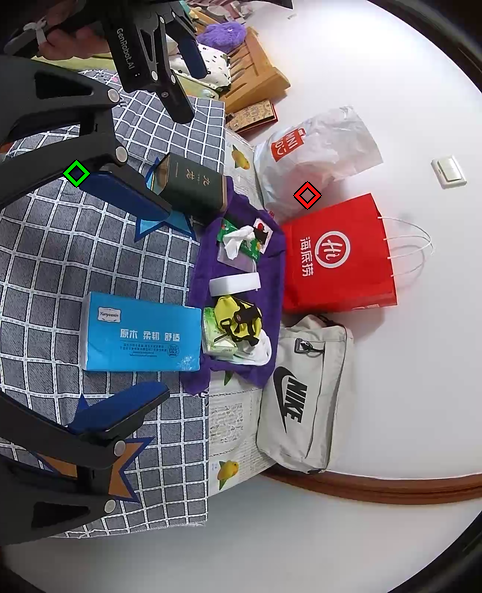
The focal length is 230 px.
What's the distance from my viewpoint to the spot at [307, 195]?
It's roughly 497 millimetres from the lens.

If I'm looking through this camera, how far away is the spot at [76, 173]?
Depth: 53 millimetres.

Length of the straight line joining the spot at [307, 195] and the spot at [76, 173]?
Roughly 551 millimetres in a straight line.

